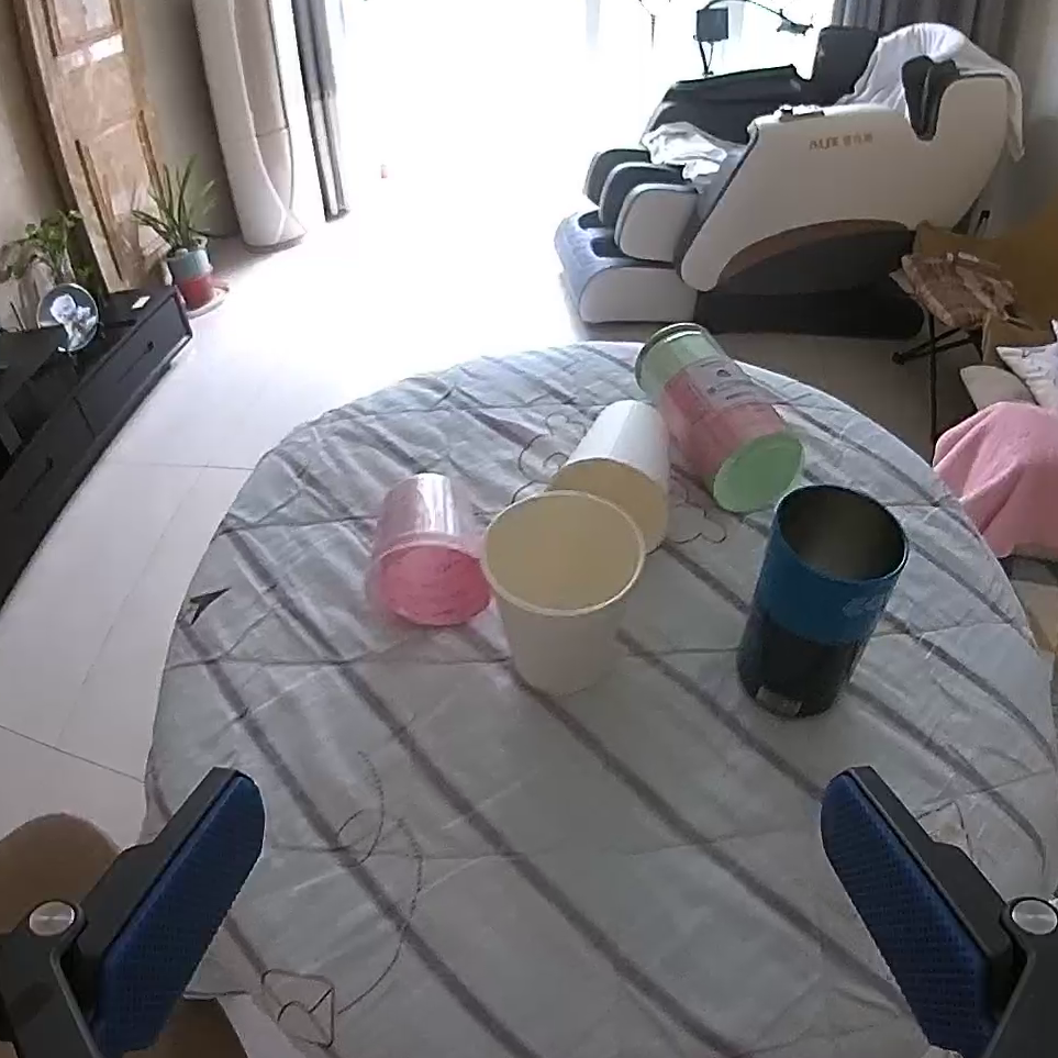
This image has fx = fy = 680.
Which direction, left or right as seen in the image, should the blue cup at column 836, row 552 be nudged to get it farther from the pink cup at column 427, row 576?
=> Right.
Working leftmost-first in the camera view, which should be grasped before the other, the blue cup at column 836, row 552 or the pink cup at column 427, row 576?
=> The pink cup.
